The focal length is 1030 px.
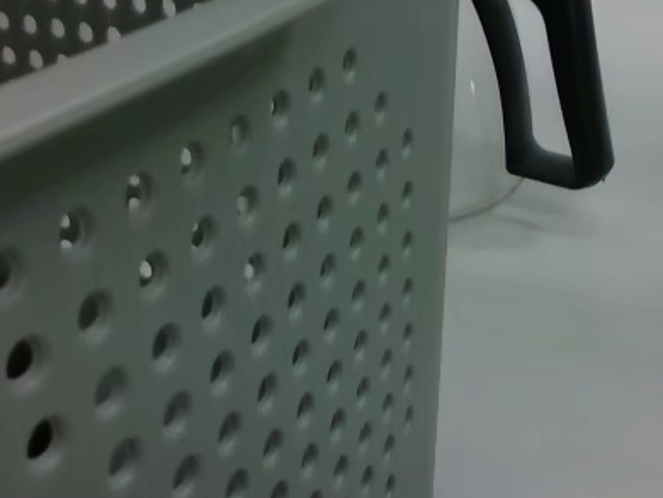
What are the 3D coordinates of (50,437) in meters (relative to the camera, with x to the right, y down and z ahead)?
(-0.031, 0.021, 0.114)

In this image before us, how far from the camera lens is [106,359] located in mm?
117

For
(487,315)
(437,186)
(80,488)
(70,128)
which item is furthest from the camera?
(487,315)

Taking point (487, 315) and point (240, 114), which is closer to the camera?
point (240, 114)

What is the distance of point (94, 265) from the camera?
0.112 meters

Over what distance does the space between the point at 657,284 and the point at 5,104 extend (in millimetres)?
313

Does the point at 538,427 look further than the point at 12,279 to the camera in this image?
Yes

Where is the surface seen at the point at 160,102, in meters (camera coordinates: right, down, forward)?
(-0.019, -0.016, 0.115)

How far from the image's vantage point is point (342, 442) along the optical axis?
0.182 meters

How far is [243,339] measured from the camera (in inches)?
5.65

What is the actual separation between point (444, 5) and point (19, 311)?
0.108 metres

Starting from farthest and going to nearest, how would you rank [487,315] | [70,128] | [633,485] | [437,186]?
1. [487,315]
2. [633,485]
3. [437,186]
4. [70,128]

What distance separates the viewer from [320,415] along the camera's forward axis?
17.1 cm

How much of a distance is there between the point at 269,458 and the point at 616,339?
209 mm

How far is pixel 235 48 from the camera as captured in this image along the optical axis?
0.375 feet

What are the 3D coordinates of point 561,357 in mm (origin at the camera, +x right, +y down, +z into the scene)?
(74, 35, 333)

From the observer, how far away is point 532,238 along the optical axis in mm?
404

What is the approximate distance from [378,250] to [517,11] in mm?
536

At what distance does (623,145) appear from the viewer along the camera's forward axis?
481mm

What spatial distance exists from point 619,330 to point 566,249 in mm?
59

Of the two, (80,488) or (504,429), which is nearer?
(80,488)

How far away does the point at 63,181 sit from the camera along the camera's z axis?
10.4 centimetres

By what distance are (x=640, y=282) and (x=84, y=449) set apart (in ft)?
0.953
